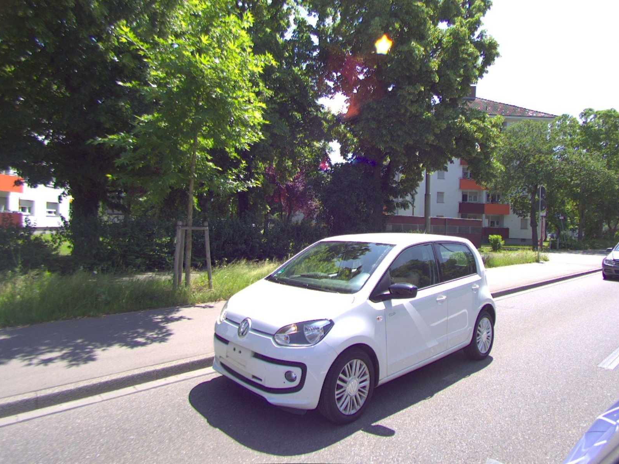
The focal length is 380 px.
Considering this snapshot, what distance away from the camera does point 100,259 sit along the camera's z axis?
31.5 feet

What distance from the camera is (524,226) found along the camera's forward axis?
147 feet

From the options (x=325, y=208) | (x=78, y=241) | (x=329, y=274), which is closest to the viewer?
(x=329, y=274)

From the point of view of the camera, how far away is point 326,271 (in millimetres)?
4161

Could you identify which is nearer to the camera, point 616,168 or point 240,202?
point 240,202

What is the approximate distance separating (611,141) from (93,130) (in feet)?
135

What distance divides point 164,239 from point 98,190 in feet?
11.6

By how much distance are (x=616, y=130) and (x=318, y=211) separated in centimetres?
3115

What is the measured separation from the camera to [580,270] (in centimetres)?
1475

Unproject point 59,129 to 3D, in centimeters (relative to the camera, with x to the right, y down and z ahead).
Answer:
(-706, -280, 1068)

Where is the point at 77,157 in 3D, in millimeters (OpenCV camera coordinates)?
(-7315, -2252, 11964)

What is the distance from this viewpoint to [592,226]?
41795 mm

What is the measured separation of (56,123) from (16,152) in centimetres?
138

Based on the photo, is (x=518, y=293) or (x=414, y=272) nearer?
(x=414, y=272)

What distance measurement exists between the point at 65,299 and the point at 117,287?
2.48ft

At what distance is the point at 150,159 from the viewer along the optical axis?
297 inches

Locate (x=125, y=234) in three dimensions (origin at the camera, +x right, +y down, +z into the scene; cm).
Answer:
(-485, 7, 1003)

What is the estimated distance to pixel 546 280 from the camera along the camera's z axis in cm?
1169

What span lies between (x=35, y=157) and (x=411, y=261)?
32.5 feet

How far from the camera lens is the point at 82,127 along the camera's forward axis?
10047mm

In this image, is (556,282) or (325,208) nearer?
(556,282)

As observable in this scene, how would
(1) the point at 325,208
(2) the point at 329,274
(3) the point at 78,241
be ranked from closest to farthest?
(2) the point at 329,274 → (3) the point at 78,241 → (1) the point at 325,208

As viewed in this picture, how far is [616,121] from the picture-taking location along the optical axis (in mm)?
32074
